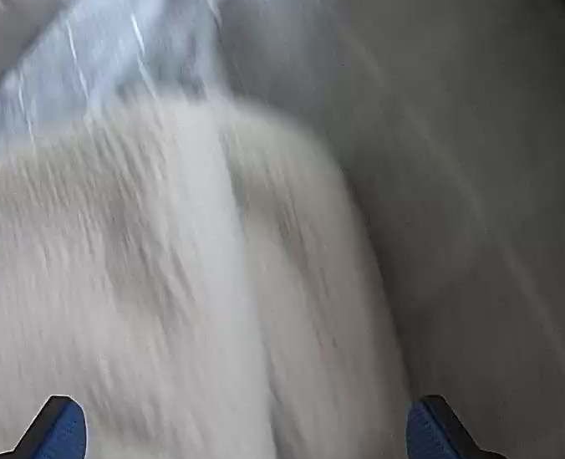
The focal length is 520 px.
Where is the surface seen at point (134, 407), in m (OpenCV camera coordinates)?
(-0.039, 0.047, 0.128)

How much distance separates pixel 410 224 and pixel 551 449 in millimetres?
80

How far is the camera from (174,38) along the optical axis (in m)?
0.34

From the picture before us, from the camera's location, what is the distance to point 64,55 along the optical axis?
1.359 feet

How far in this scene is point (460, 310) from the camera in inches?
5.50

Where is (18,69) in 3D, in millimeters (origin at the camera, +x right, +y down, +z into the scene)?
(-255, -161, 444)

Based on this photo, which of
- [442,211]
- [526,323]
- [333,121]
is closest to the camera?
[526,323]

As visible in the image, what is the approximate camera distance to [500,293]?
13.3 centimetres

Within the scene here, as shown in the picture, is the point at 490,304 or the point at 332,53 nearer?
the point at 490,304

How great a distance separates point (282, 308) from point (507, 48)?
113 mm

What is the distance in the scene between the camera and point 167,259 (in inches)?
5.61

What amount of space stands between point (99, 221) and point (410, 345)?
10.4 cm

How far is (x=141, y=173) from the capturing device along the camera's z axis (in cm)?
15.4

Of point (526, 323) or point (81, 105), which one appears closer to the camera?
point (526, 323)

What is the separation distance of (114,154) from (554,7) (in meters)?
0.16

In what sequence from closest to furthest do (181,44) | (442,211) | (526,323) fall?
(526,323) < (442,211) < (181,44)

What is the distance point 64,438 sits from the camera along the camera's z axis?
101 mm

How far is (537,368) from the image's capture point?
0.12 m

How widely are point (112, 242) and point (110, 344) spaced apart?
0.105 feet

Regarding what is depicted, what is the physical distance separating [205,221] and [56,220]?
5.9 cm

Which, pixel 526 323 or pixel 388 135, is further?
pixel 388 135

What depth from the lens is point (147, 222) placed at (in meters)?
0.15

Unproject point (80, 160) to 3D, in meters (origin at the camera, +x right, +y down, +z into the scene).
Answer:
(-0.069, -0.024, 0.168)
